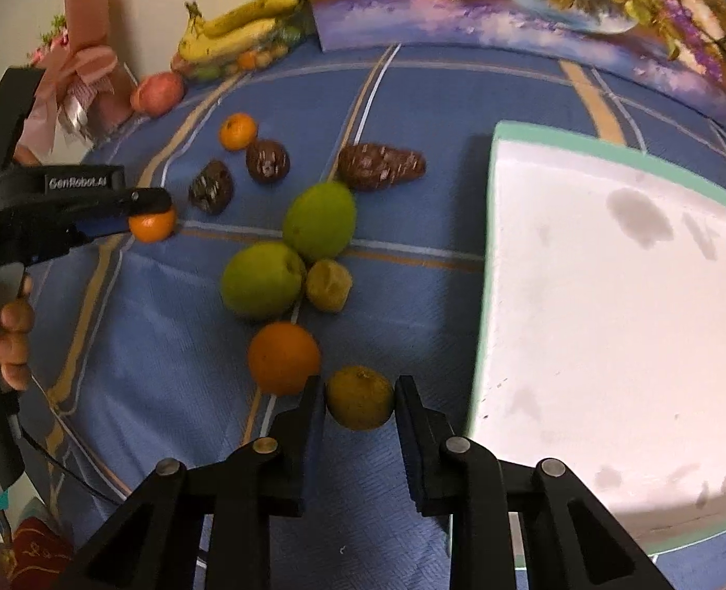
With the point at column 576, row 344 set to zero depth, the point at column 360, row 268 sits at 4.4 cm.
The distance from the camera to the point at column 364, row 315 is 16.5 cm.
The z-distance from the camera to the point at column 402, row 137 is 21.2 cm.
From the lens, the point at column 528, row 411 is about 12.7 cm away.
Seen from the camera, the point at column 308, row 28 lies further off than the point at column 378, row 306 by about 18.6 cm.
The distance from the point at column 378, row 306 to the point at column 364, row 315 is 0.9 cm.
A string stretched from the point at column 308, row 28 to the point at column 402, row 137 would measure 33.7 cm.
